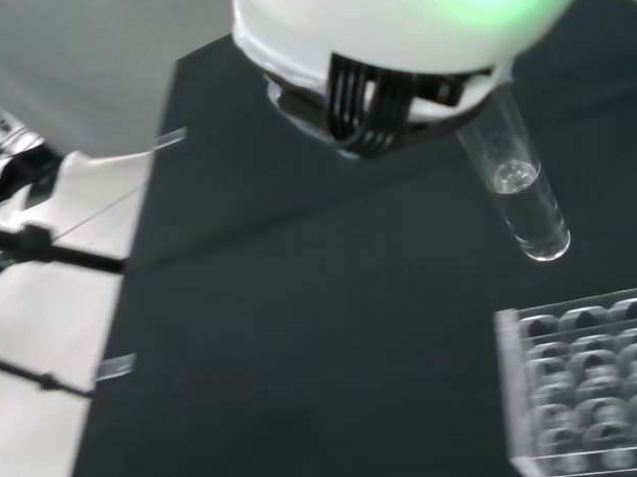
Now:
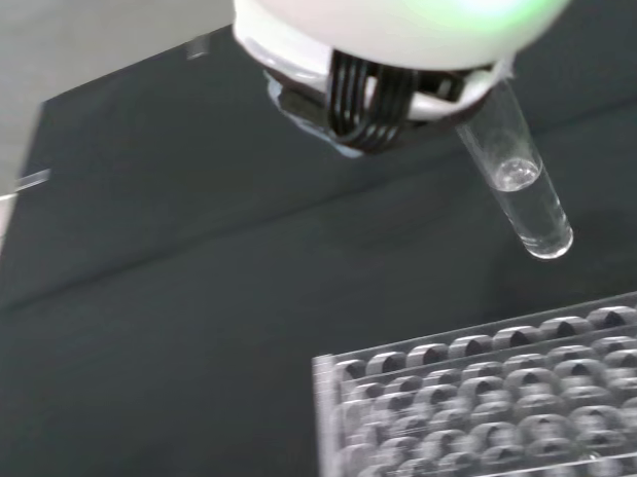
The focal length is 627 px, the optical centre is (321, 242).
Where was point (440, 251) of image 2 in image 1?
[618, 204]
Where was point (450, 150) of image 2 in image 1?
[622, 95]
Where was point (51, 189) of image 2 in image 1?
[189, 148]
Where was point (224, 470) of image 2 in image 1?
[384, 425]
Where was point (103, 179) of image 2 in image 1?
[239, 137]
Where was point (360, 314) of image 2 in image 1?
[525, 271]
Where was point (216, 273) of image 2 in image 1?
[361, 229]
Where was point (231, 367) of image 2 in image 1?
[383, 323]
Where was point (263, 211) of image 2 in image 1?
[409, 165]
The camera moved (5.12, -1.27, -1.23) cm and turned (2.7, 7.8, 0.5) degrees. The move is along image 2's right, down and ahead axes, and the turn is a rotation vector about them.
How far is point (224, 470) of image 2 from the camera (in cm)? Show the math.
In image 1: (384, 425)
Lens distortion: small
Corrected for the turn = (384, 425) rotated by (-2.7, -7.8, -0.5) degrees = (300, 456)
Parallax in x = 300 - 224 = 76 px
Pixels from centre = 300 - 321 = -21 px
Depth = (focal length × move right - pixels from centre × move ahead) / parallax = (627 × 5.12 - (-21) × (-1.23)) / 76 = (3210.24 - 25.83) / 76 = 3184.41 / 76 = 41.9 cm
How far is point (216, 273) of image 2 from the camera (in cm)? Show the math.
In image 1: (361, 229)
Lens distortion: small
Corrected for the turn = (361, 229) rotated by (-2.7, -7.8, -0.5) degrees = (276, 259)
Parallax in x = 276 - 216 = 60 px
Pixels from centre = 276 - 321 = -45 px
Depth = (focal length × move right - pixels from centre × move ahead) / parallax = (627 × 5.12 - (-45) × (-1.23)) / 60 = (3210.24 - 55.35) / 60 = 3154.89 / 60 = 52.6 cm
